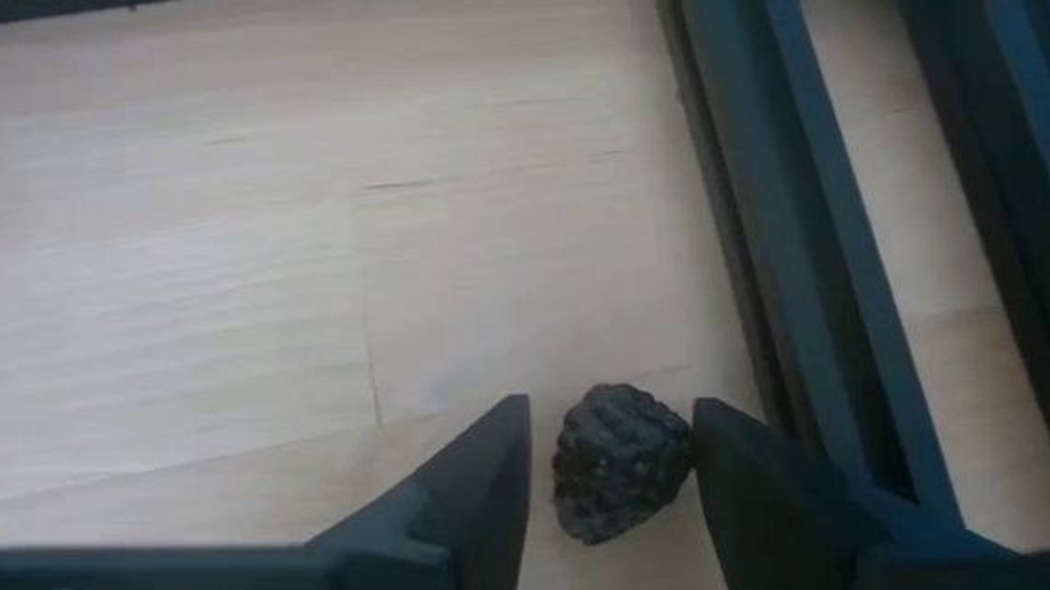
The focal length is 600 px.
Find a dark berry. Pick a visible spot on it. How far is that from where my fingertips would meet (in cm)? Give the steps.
Where the fingertips would meet: at (630, 433), depth ≈ 10.9 cm
Dark berry: at (620, 462), depth ≈ 10.0 cm
Ahead = object depth - fingertip depth = 10.0 - 10.9 = -0.9 cm
Right of the fingertips ≈ -0.2 cm
Down from the fingertips ≈ 0.3 cm
Distance = sqrt(ahead^2 + right^2 + down^2) = sqrt((-0.9)^2 + (-0.2)^2 + 0.3^2) = 1.0 cm
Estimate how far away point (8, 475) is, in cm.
10.7
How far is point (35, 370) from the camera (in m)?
0.111
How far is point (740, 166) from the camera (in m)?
0.115
